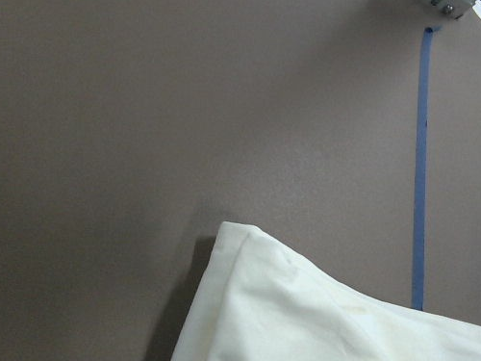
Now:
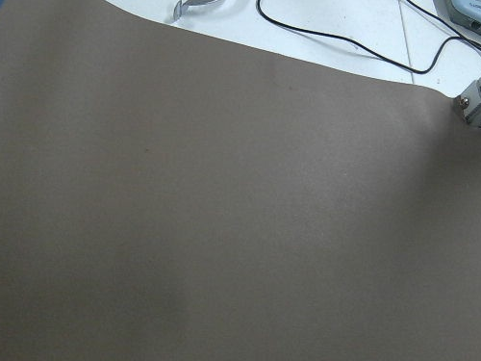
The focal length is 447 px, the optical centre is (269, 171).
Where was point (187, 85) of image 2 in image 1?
out of view
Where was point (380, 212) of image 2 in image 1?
[305, 26]
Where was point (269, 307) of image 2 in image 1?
[185, 57]
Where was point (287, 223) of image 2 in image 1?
[217, 4]
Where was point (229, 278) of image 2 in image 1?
[154, 24]
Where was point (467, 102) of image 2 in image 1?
out of view
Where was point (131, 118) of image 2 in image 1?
out of view
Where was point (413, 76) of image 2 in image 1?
out of view
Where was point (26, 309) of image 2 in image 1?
out of view
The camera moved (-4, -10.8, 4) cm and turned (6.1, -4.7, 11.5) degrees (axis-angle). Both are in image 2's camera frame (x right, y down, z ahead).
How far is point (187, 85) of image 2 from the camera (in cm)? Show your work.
In image 1: out of view, so can't triangulate
Depth by eye ≈ 31.6 cm
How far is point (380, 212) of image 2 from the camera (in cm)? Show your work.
In image 1: (305, 26)
Lens distortion: small
Corrected for the turn = (305, 26) rotated by (-6.1, 4.7, -11.5) degrees = (316, 68)
Parallax in y = 68 - 212 = -144 px
Pixels from centre = 68 - 171 = -103 px
Depth = (focal length · move down - pixels from centre · move ahead) / parallax = (447 · (-10.8) - (-103) · 4) / (-144) = (-4827.6 - (-412)) / (-144) = -4415.6 / (-144) = 30.7 cm
